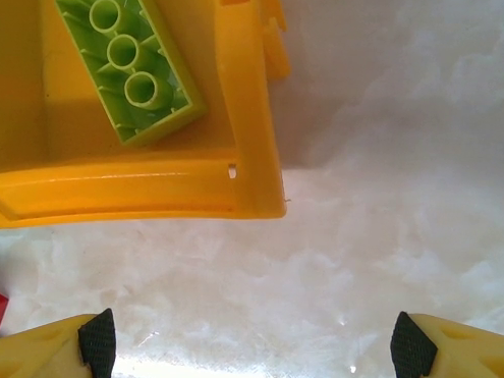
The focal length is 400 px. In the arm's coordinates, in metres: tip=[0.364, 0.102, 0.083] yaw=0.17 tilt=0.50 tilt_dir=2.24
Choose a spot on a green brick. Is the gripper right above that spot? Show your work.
Green brick: at (130, 49)
Going straight down, the gripper lands at: (295, 265)
Error right in the picture ≈ -0.061 m
Error up in the picture ≈ 0.086 m
Picture right, in the arm's axes = (cos(yaw), sin(yaw)) = (cos(0.17), sin(0.17)) = (0.986, 0.169)
Picture up, in the arm's axes = (-sin(yaw), cos(yaw)) = (-0.169, 0.986)
Move = error right · picture right + error up · picture up = -0.061 · (0.986, 0.169) + 0.086 · (-0.169, 0.986) = (-0.075, 0.074) m
Target = tip + move = (0.364, 0.102) + (-0.075, 0.074) = (0.289, 0.176) m
Length of the move = √((-0.075)² + 0.074²) = 0.105 m
Lined up (within 0.02 m)? 0.105 ≥ 0.02, so no
